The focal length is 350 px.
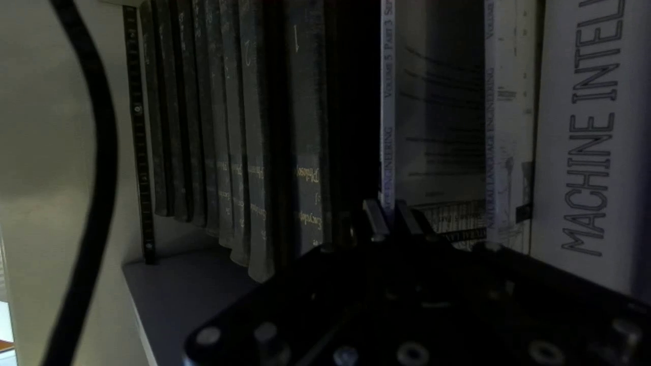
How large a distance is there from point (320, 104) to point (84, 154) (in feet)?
1.37

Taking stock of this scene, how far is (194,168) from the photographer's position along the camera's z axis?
0.40 meters

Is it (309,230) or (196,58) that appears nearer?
(309,230)

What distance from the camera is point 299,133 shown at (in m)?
0.21

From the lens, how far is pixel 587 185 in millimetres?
148

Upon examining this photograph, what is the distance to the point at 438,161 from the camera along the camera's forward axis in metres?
0.18

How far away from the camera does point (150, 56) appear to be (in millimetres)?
456

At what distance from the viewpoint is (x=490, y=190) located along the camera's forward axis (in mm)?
155

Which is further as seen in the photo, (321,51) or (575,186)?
(321,51)

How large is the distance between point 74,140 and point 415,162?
1.542ft

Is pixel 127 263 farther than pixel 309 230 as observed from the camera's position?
Yes

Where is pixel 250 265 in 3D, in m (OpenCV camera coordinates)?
(-0.051, 0.061, 0.256)

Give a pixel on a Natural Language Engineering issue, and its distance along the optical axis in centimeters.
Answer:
(492, 117), 15.0 centimeters

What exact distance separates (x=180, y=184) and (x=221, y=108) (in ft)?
0.55

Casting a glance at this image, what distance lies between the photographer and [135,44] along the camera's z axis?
474 mm

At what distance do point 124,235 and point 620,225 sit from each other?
532mm

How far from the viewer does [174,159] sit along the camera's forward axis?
1.449 ft

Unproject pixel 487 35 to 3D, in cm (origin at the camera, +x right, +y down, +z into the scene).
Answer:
(7.1, -6.3, 14.8)
